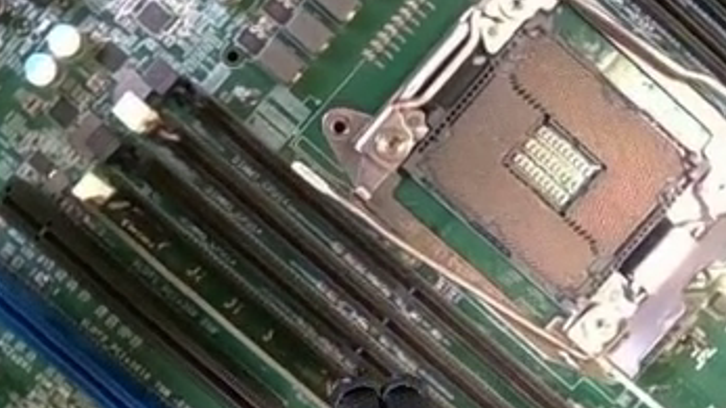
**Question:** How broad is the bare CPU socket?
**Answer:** 5.7 centimeters, roughly.

